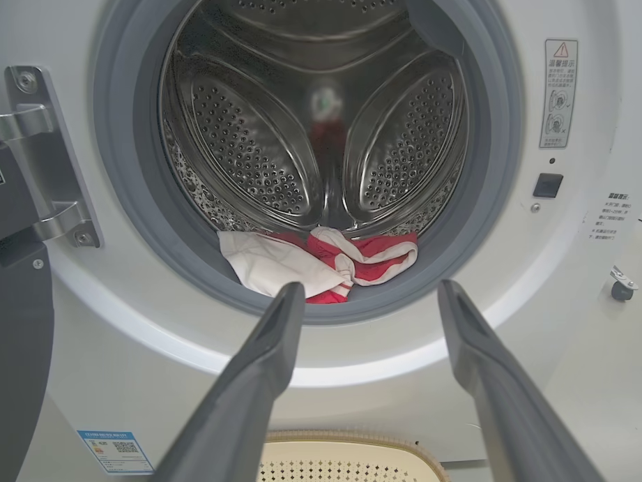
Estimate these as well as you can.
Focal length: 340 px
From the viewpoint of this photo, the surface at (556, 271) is 307 millimeters away.
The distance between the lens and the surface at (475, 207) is 291 millimeters.
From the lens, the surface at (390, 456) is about 404 millimeters away.
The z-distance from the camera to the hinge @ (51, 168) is 281 millimeters.
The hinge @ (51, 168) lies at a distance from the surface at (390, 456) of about 449 millimeters.
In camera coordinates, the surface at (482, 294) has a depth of 331 millimeters.
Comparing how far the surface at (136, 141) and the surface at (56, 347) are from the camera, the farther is the surface at (56, 347).
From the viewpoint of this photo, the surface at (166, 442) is 437 millimeters away.
